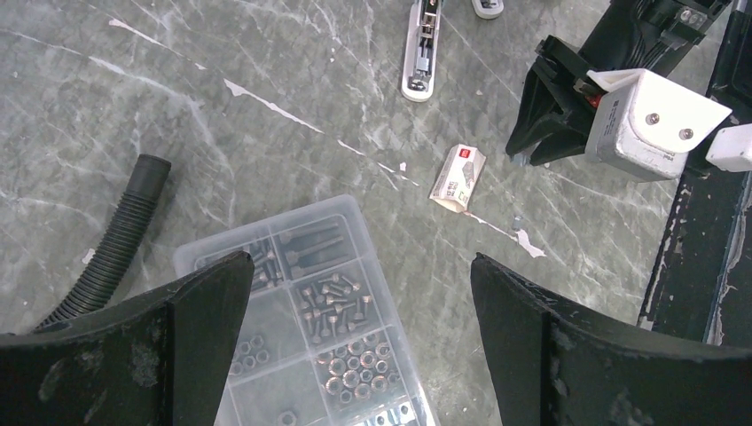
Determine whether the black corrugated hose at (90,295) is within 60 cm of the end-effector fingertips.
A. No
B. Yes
B.
